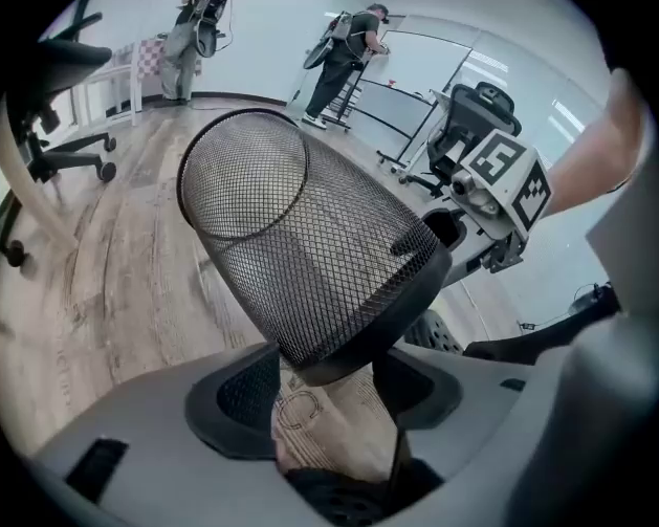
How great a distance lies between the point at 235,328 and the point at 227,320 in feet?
0.057

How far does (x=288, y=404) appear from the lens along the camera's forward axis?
17.4cm

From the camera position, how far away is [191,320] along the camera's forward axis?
0.596 feet

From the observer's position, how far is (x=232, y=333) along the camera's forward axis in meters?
0.200

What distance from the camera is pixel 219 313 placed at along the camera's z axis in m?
0.207

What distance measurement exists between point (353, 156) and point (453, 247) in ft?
4.328

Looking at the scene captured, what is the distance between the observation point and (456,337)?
15.99 inches

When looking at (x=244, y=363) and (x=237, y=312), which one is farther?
(x=237, y=312)

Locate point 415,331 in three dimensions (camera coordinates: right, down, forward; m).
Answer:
(0.191, 0.150, 0.310)

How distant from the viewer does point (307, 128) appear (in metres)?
1.290

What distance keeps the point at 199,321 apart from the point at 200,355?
0.169 feet

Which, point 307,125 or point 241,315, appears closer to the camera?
point 241,315

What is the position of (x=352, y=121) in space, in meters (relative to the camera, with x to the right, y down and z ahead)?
(0.378, -2.264, 1.996)

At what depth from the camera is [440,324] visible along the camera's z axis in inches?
11.88

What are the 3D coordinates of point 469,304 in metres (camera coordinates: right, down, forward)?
(0.617, 0.178, 0.552)

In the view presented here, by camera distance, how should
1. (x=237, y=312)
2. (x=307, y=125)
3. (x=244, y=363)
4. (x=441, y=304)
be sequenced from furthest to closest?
(x=307, y=125) > (x=441, y=304) > (x=237, y=312) > (x=244, y=363)

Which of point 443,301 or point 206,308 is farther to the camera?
point 443,301

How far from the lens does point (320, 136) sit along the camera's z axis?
119.8 centimetres

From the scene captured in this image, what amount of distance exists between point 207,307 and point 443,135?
1.625m

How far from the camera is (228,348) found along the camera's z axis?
0.186m

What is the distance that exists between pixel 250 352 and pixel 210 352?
183 mm

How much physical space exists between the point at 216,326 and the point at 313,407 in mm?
189

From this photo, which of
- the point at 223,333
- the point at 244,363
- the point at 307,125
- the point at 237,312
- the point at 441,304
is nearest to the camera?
the point at 244,363
